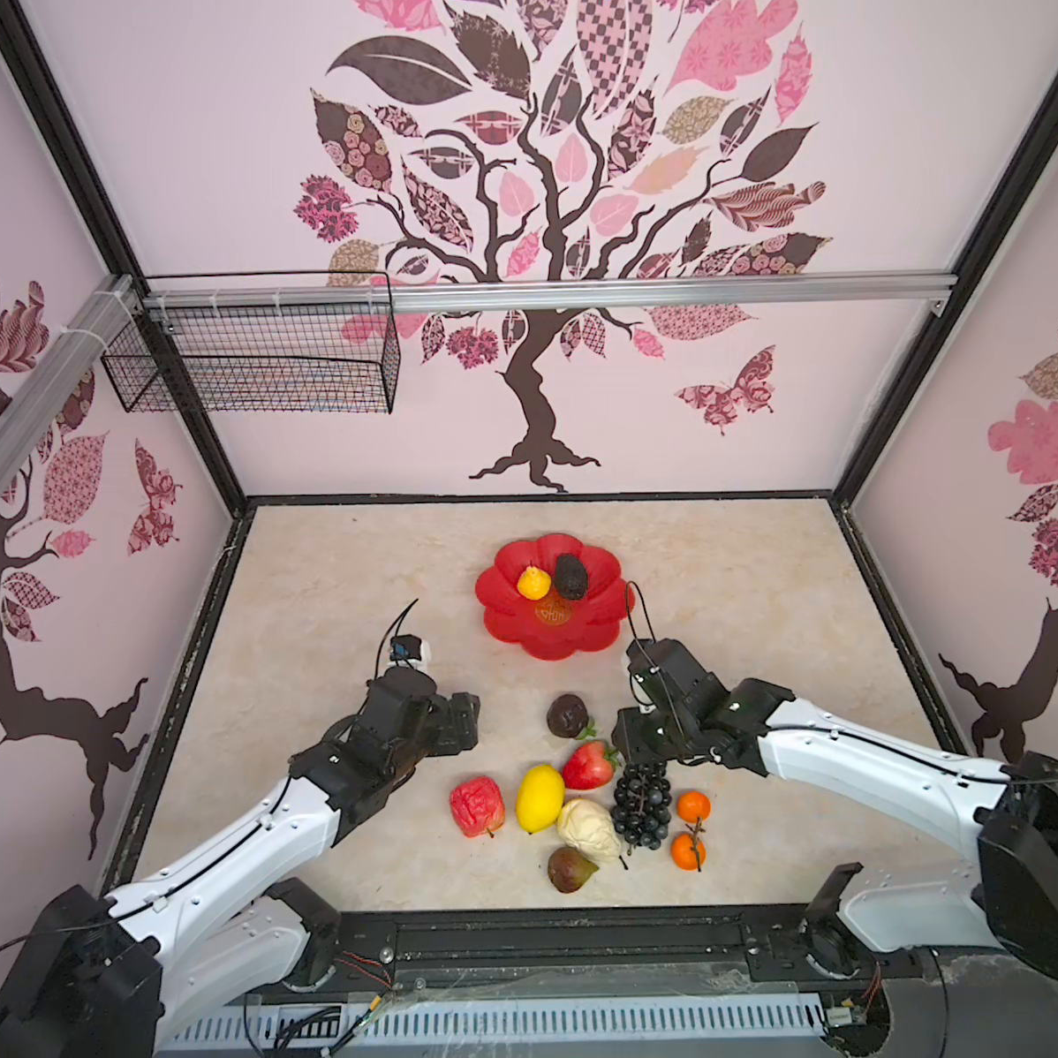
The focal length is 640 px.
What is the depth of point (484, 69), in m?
0.751
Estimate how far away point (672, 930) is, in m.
0.782
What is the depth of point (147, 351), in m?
0.979
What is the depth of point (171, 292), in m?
0.927
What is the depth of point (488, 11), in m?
0.709
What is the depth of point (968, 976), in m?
0.741
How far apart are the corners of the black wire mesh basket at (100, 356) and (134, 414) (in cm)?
8.2
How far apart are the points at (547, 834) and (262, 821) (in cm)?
40.9
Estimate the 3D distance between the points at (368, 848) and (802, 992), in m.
0.541
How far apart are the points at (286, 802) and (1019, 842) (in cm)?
54.5
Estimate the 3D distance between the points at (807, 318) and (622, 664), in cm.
62.9
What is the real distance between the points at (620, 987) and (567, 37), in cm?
108.9
